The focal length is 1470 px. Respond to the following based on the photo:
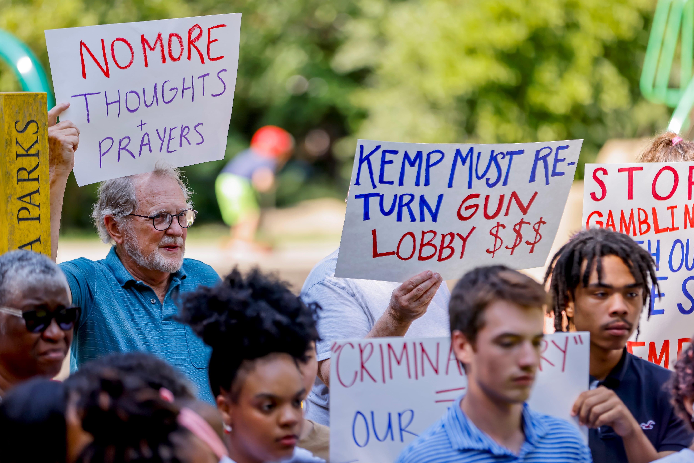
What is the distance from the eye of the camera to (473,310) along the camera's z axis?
12.3ft

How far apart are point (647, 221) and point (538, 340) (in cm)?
265

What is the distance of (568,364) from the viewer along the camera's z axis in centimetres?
446

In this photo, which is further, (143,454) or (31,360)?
(31,360)

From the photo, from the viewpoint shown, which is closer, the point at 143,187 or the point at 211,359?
the point at 211,359

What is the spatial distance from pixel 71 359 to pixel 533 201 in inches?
73.8

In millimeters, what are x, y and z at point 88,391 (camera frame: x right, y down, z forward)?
(-538, 332, 3057)

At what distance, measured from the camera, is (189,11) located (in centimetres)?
3609

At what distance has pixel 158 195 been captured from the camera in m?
5.86

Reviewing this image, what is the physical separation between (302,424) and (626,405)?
1239 millimetres

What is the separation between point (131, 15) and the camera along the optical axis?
106 ft

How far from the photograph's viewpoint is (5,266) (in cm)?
420

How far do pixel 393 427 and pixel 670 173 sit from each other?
96.2 inches

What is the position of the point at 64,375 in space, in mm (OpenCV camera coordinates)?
(-2011, 1027, 10477)

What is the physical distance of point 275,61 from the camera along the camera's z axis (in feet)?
132

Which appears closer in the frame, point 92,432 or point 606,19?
point 92,432

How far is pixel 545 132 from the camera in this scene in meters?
24.5

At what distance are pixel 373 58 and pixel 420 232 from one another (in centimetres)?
3020

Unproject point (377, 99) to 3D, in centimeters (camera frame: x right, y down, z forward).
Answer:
(64, -274, 3073)

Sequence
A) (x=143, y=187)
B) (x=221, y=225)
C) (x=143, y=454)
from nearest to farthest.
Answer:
1. (x=143, y=454)
2. (x=143, y=187)
3. (x=221, y=225)

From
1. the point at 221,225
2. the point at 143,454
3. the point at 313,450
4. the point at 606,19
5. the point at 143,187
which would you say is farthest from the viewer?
the point at 221,225

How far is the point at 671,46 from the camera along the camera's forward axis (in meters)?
10.7

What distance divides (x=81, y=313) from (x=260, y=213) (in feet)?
101
